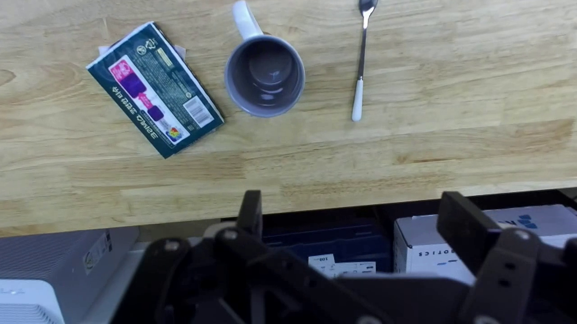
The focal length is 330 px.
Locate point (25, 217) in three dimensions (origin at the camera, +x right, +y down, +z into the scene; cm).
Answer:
(-46.0, 9.3, 57.5)

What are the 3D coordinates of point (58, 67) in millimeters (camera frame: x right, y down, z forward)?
(-323, -135, 462)

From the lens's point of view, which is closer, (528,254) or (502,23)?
(528,254)

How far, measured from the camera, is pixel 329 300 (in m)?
0.076

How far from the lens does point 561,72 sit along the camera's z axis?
46.6 cm

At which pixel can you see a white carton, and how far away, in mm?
(423, 245), 757 mm

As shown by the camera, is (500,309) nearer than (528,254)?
Yes

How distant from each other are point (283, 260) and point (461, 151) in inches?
19.73

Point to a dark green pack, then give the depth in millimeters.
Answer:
(155, 89), 443 millimeters

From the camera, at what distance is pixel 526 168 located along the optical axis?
0.528 metres

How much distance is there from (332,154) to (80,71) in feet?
1.252

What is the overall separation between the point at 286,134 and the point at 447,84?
0.243 metres

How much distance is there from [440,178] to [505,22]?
23.6cm

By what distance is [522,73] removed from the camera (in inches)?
18.35

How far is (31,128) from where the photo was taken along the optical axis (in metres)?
0.501

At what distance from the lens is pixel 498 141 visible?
0.509 m

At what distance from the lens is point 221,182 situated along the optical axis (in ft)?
1.768

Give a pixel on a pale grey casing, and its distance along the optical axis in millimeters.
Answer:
(45, 261), 966 millimeters

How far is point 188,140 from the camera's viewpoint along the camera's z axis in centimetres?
47.9

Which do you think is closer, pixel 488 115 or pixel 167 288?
pixel 167 288
